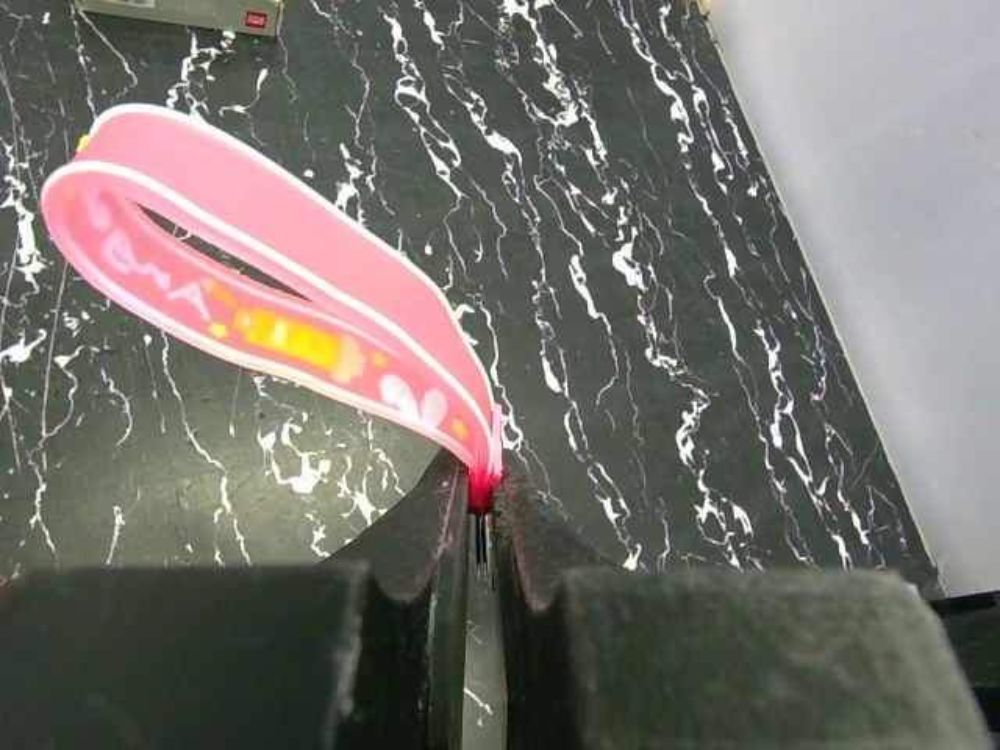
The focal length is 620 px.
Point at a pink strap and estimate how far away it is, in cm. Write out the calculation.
Location: (372, 339)
Edge pixels: (72, 163), (489, 396)
Span in the image = sqrt((489 - 72)^2 + (396 - 163)^2) = 478 px
True span: about 7.4 cm
Distance = focal length * true span / span in the image = 620 * 7.4 / 478 = 9.6 cm
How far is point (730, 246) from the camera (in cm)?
56.9
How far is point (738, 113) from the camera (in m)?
0.636
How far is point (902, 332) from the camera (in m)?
0.598
